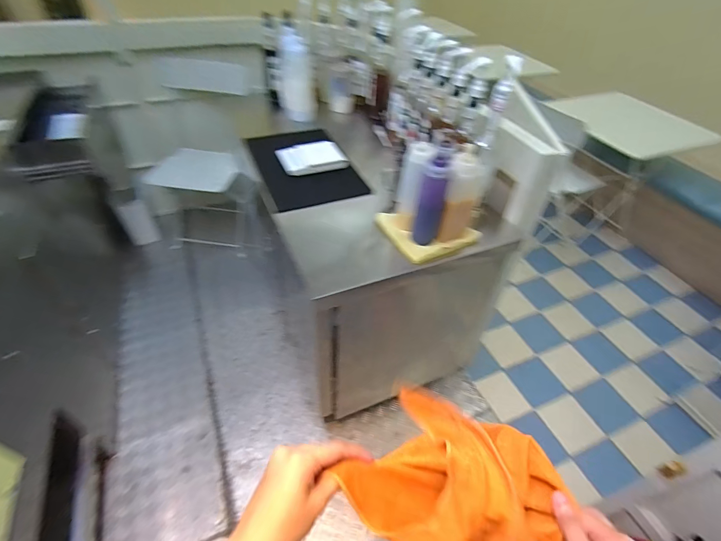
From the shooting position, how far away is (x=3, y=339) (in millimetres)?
856

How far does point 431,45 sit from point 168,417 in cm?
154.8

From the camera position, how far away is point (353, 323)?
0.942 m

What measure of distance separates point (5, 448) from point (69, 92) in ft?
4.165

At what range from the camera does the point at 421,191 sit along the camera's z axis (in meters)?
0.869

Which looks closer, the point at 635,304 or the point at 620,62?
the point at 635,304

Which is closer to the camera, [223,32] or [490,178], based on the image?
[490,178]

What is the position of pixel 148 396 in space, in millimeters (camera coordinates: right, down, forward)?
(-820, 487, 1416)

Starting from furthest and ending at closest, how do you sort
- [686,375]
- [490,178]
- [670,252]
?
[670,252] > [686,375] > [490,178]

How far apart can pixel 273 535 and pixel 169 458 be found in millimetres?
1240

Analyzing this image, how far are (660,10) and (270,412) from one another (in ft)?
8.817

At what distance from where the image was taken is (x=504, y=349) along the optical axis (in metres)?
1.660

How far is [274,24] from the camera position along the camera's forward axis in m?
1.371

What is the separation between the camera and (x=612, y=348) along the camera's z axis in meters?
1.677

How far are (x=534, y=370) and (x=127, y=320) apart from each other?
1833 millimetres

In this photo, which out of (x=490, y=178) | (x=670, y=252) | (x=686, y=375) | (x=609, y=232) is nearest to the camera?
(x=490, y=178)

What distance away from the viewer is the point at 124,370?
1.507m

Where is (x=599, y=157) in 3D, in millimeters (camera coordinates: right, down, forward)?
(1186, -562, 1818)

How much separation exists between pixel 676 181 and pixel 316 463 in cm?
218.3

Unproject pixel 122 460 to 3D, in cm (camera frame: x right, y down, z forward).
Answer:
(-83.7, 66.4, 128.6)

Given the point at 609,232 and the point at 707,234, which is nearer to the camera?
the point at 707,234

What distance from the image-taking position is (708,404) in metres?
1.383

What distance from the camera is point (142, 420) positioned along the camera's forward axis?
1379mm
